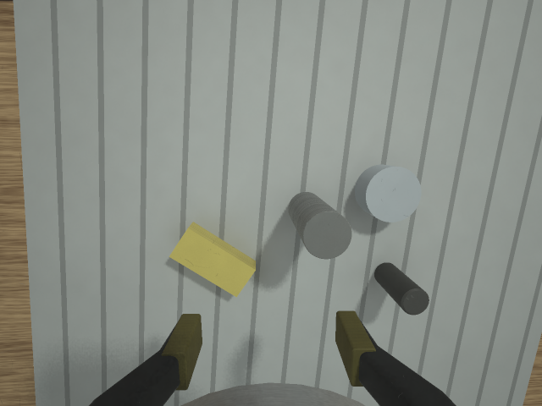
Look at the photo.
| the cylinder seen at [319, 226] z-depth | 17 cm |
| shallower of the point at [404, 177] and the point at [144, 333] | the point at [404, 177] |
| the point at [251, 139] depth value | 24 cm |
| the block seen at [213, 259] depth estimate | 23 cm |
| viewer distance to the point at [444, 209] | 26 cm |
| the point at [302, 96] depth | 23 cm |
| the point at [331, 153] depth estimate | 24 cm |
